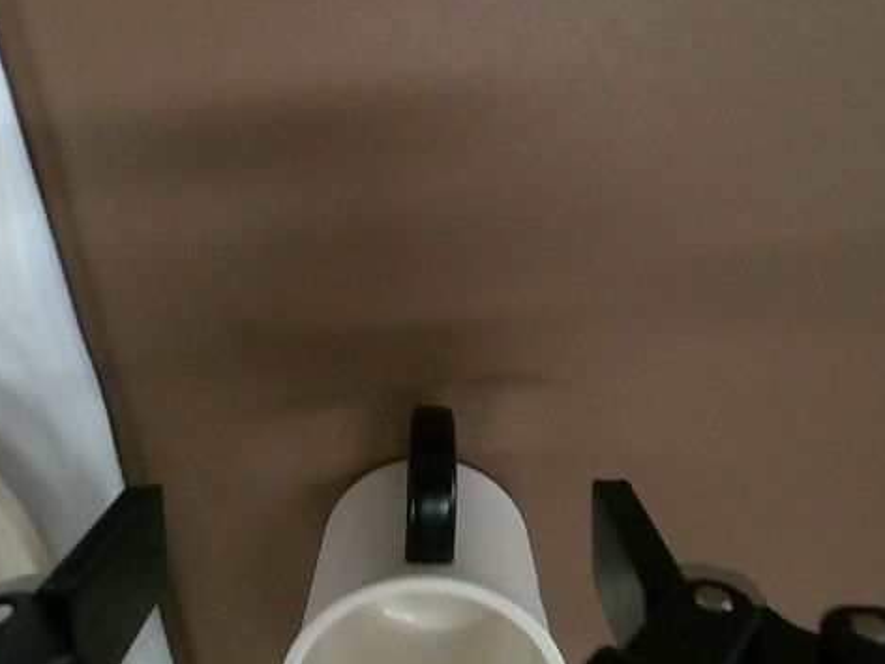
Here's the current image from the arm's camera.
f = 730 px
**Question:** How far in front of the end effector tip, along its axis, is the mug seen at (387,589)? In centimetres, please.
**Answer:** approx. 5.5 cm

**Question:** Would you say the end effector should go up or down, in its camera view, to point directly at the mug seen at (387,589)?
**Answer:** down

